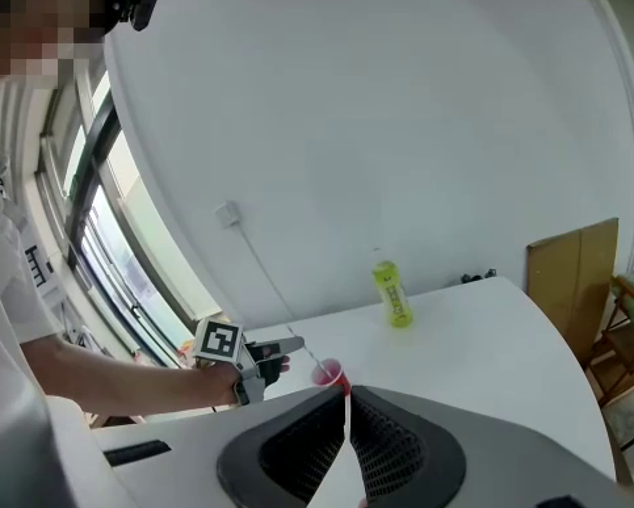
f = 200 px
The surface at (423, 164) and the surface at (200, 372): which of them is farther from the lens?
The surface at (423, 164).
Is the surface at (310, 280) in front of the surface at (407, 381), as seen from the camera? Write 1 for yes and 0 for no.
0
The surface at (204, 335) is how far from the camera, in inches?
11.5 in.
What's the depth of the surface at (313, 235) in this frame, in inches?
28.9 in.
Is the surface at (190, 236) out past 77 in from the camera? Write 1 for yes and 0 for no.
0
